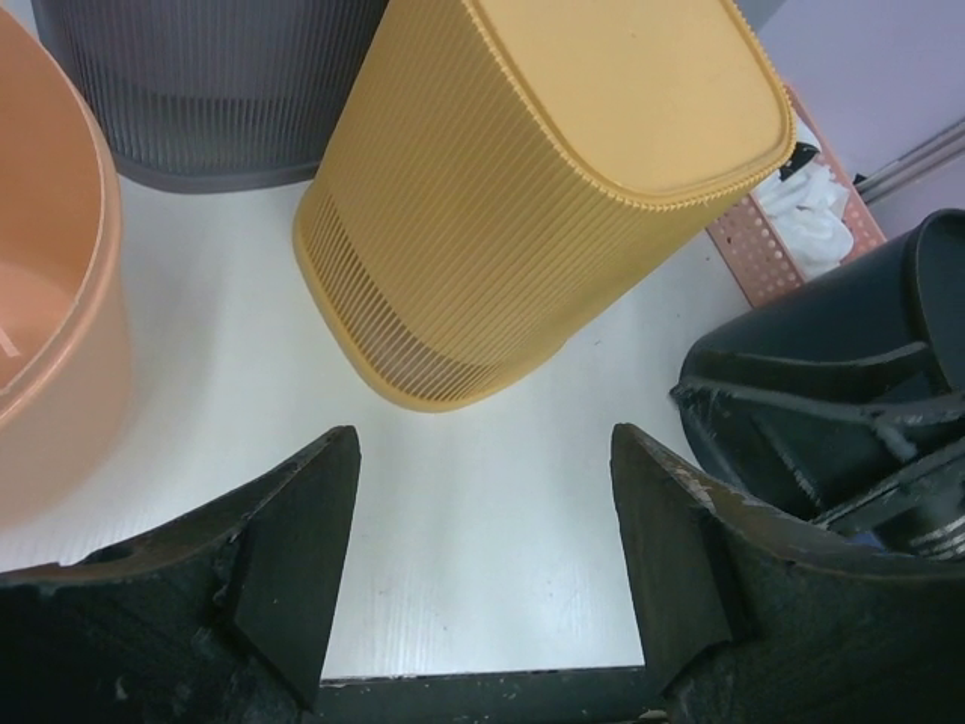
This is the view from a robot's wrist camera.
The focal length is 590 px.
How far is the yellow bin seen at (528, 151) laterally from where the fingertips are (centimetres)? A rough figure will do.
Right: 2 centimetres.
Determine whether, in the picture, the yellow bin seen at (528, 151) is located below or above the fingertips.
Above.
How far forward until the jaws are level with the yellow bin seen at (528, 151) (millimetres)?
172 millimetres.
